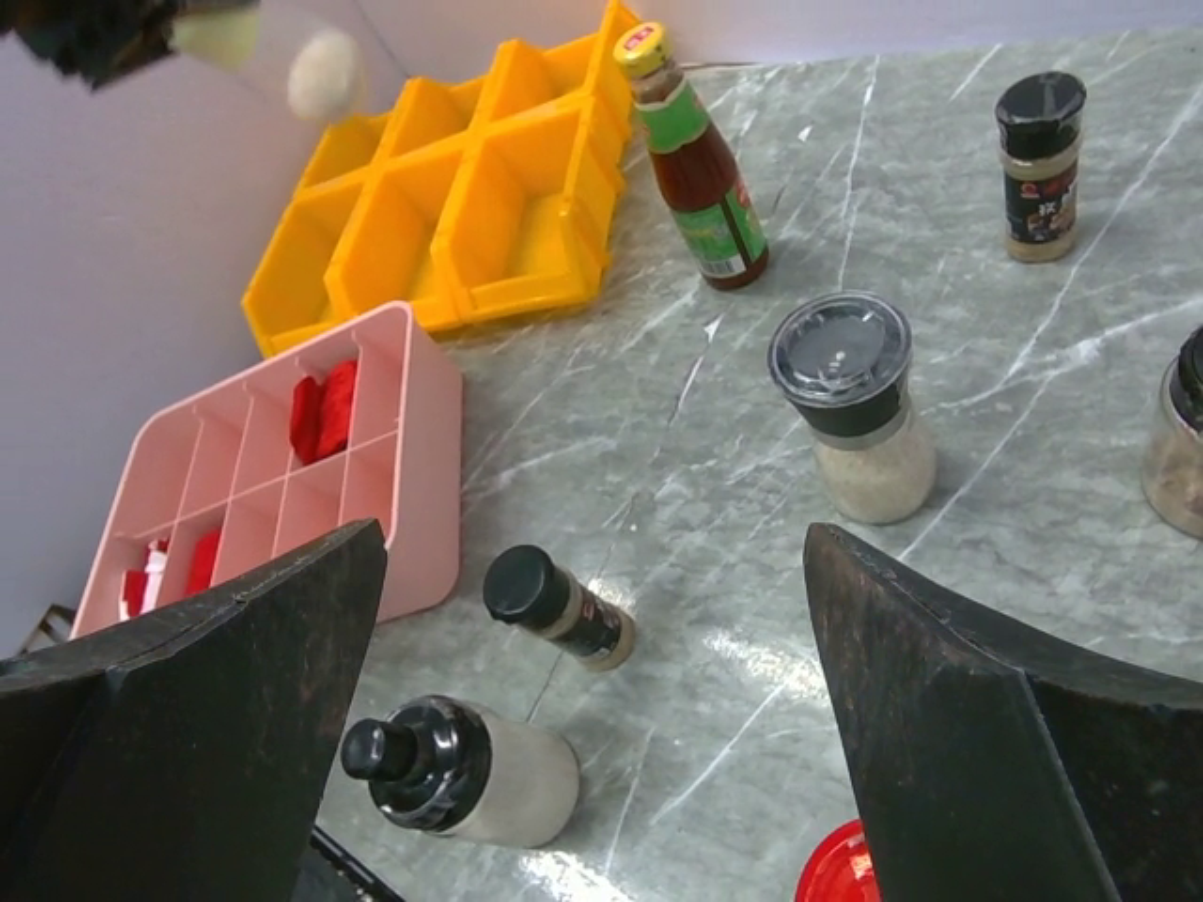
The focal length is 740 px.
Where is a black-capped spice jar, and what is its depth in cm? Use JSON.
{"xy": [532, 592], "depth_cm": 36.2}
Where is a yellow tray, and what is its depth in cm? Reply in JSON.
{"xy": [461, 205], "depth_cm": 61.8}
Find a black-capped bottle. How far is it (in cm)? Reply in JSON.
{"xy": [448, 769], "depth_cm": 33.0}
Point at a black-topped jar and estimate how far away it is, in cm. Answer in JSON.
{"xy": [841, 348], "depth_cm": 32.4}
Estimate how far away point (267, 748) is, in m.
0.102
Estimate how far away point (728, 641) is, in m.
0.418
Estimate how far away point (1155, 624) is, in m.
0.335
